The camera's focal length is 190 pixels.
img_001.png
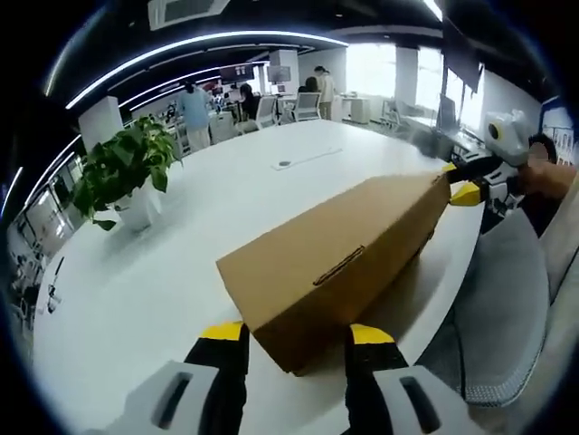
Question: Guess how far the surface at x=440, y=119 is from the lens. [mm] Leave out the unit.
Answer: 703

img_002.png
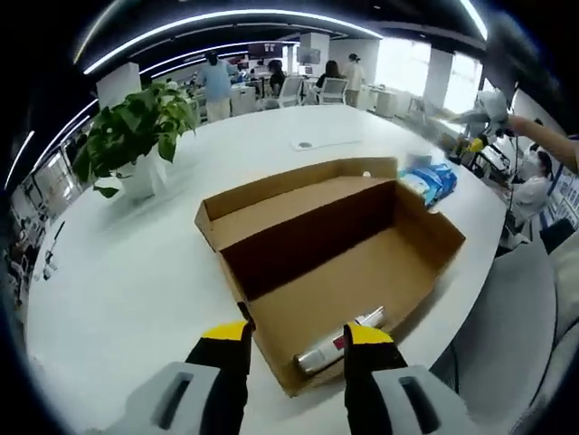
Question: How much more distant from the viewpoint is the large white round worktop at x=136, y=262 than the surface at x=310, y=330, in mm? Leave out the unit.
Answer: 54

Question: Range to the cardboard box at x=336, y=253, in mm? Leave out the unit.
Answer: 287

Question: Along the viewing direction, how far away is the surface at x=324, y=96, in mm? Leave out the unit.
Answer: 2394

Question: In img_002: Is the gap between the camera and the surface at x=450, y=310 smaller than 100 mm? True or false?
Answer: False

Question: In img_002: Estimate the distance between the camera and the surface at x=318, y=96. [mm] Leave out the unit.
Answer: 2393

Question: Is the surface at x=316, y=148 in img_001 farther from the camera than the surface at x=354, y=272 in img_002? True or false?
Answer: True

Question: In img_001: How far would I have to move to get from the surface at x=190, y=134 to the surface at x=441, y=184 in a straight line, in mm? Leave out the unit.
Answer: 2915

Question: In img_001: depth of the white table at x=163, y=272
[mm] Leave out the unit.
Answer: 316

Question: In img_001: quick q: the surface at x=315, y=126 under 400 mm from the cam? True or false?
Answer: False

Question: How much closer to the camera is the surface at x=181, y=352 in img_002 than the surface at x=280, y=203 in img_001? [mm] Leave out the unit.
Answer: 262

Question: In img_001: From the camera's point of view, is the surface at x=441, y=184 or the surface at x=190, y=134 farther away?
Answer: surface at x=190, y=134

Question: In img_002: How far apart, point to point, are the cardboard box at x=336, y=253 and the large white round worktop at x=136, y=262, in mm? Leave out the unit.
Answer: 373

